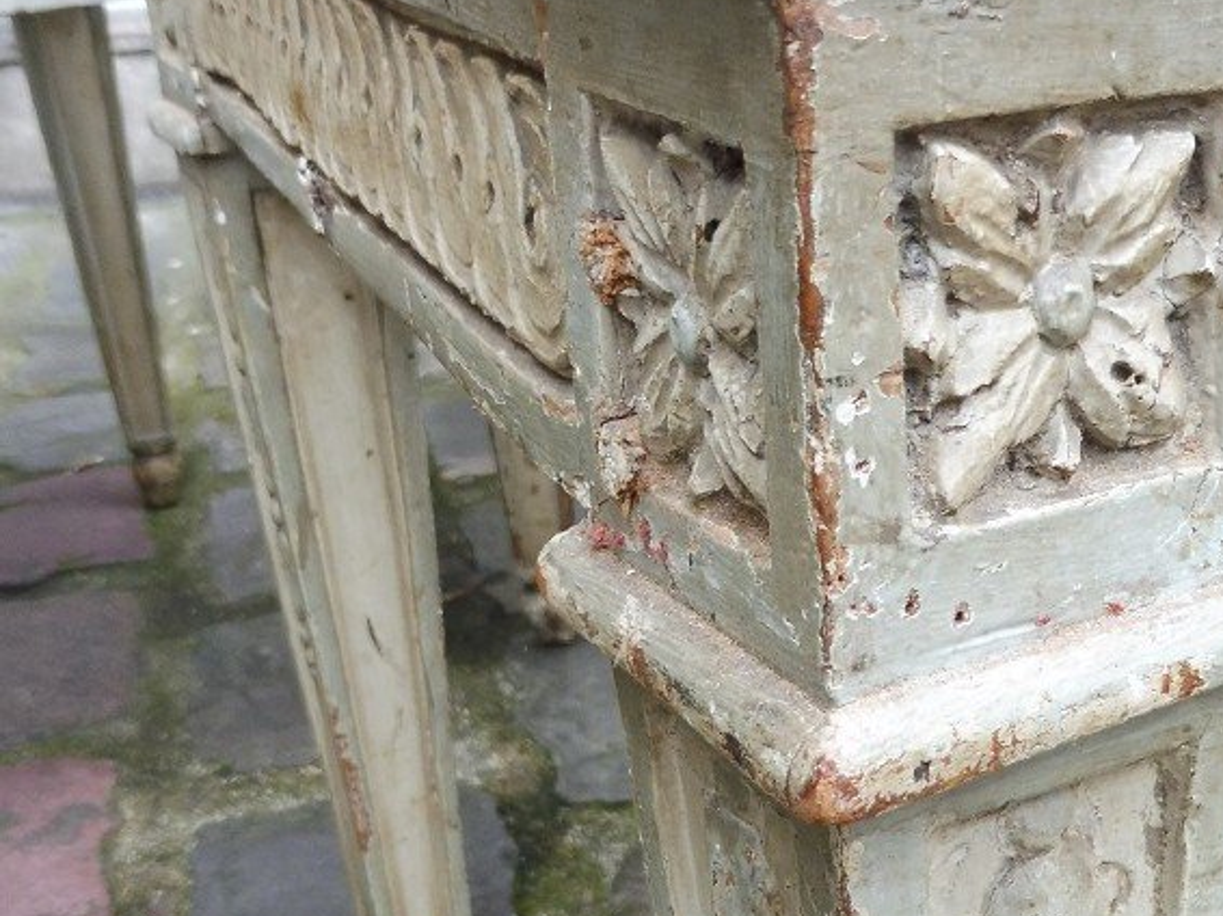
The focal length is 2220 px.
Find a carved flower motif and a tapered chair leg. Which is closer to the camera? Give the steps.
Carved flower motif: pixel (1049, 294), depth ≈ 30.1 cm
Tapered chair leg: pixel (351, 593), depth ≈ 65.5 cm
Compare the depths: 30.1 < 65.5
Closer: carved flower motif
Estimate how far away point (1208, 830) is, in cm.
35.6
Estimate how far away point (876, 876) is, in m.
0.318
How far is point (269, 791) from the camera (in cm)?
96.7
